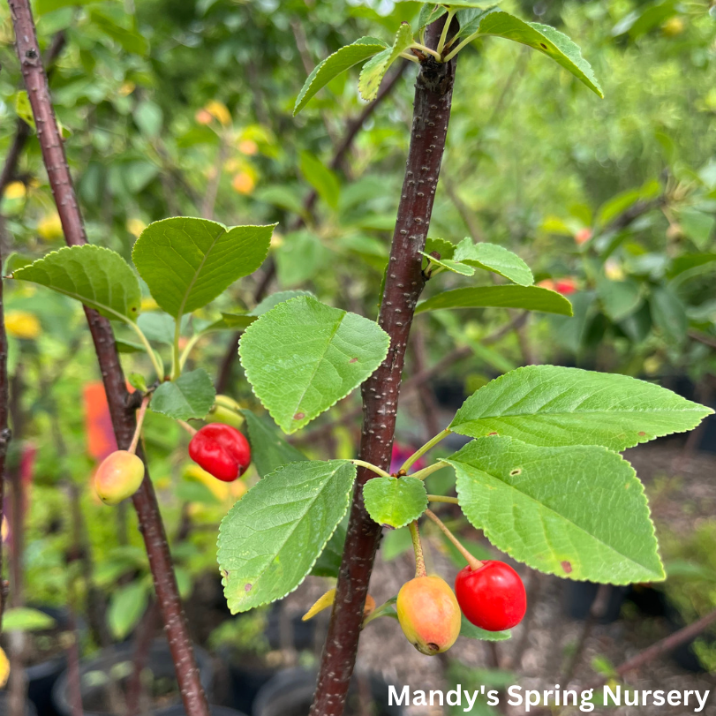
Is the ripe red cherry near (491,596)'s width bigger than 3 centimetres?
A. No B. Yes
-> A
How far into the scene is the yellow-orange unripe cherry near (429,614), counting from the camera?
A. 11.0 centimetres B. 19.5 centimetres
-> B
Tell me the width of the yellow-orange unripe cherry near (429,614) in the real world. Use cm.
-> 1.4 centimetres
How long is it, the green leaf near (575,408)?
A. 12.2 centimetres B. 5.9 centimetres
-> B
